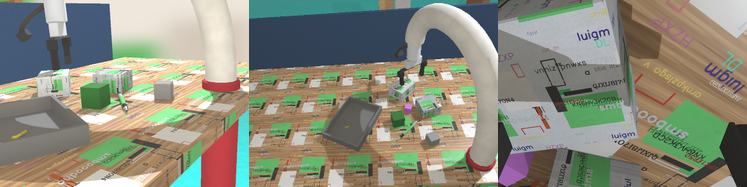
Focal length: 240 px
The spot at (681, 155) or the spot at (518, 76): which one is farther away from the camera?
The spot at (681, 155).
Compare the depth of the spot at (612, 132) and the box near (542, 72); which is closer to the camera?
The box near (542, 72).
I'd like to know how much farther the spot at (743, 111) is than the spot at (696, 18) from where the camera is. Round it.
About 5 cm.
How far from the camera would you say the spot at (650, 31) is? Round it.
About 15 cm.
